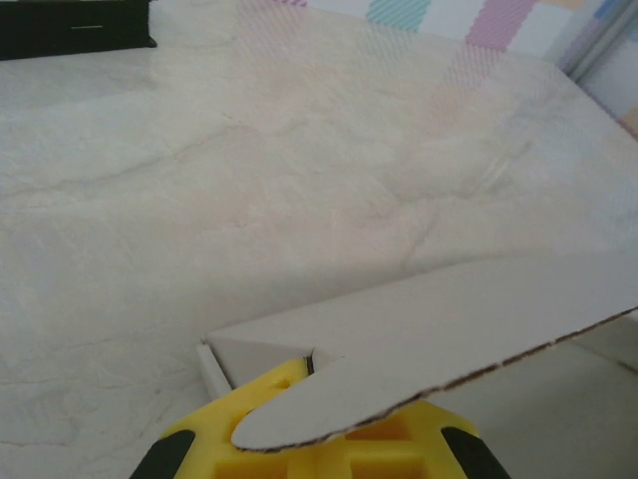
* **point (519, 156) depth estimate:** 423mm
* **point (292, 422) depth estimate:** 66mm
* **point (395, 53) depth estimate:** 498mm
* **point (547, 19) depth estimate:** 612mm
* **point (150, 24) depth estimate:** 371mm
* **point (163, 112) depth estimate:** 298mm
